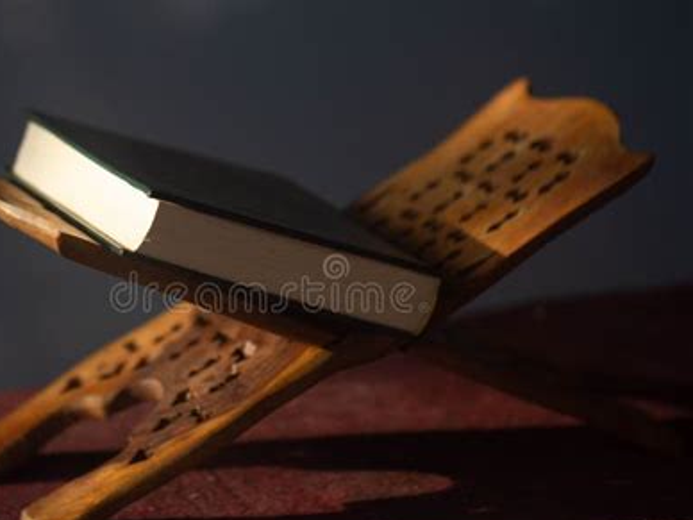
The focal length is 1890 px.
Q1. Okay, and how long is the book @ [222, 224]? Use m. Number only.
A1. 0.211

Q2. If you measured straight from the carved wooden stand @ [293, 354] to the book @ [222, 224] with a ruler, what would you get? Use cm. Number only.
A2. 8.9

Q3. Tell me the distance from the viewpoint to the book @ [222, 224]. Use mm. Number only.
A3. 869

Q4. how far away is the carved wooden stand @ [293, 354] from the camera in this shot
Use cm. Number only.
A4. 92.4

